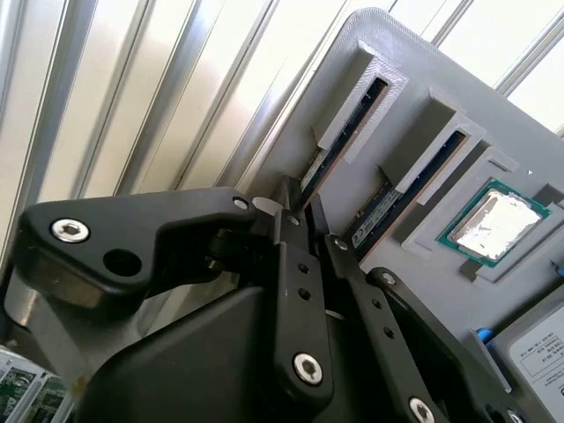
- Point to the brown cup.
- no brown cup in view
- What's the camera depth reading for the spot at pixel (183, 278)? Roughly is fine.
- 10 centimeters
